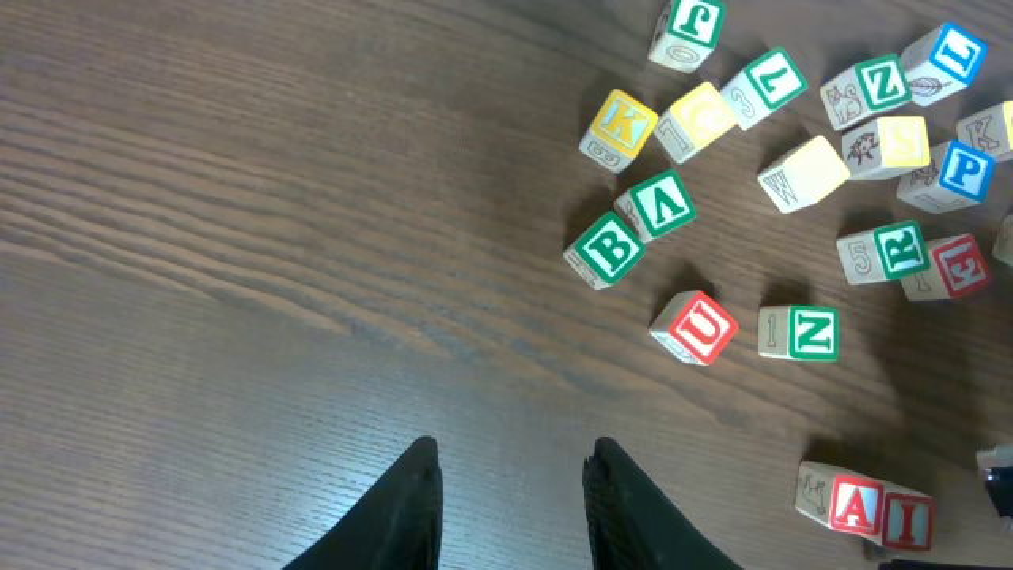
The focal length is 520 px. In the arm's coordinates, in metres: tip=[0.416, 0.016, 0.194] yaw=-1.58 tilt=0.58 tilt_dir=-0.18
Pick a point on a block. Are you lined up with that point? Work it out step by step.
Block: at (624, 124)
Spot straight below the gripper: (470, 383)
Error right in the image ≈ 0.081 m
Error up in the image ≈ 0.143 m
Image right, in the arm's axes = (cos(yaw), sin(yaw)) = (cos(-1.58), sin(-1.58)) = (-0.009, -1.000)
Image up, in the arm's axes = (-sin(yaw), cos(yaw)) = (1.000, -0.009)
Move = error right × image right + error up × image up = 0.081 × (-0.009, -1.000) + 0.143 × (1.000, -0.009) = (0.142, -0.082) m
New position = tip + move = (0.416, 0.016) + (0.142, -0.082) = (0.558, -0.066) m
Length of the move = √(0.142² + (-0.082)²) = 0.164 m
Lined up (within 0.02 m)? 0.164 ≥ 0.02, so no
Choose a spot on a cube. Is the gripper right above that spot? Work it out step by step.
Cube: at (944, 57)
Spot straight below the gripper: (470, 383)
Error right in the image ≈ 0.276 m
Error up in the image ≈ 0.194 m
Image right, in the arm's axes = (cos(yaw), sin(yaw)) = (cos(-1.58), sin(-1.58)) = (-0.009, -1.000)
Image up, in the arm's axes = (-sin(yaw), cos(yaw)) = (1.000, -0.009)
Move = error right × image right + error up × image up = 0.276 × (-0.009, -1.000) + 0.194 × (1.000, -0.009) = (0.192, -0.278) m
New position = tip + move = (0.416, 0.016) + (0.192, -0.278) = (0.608, -0.262) m
Length of the move = √(0.192² + (-0.278)²) = 0.338 m
Lined up (within 0.02 m)? 0.338 ≥ 0.02, so no
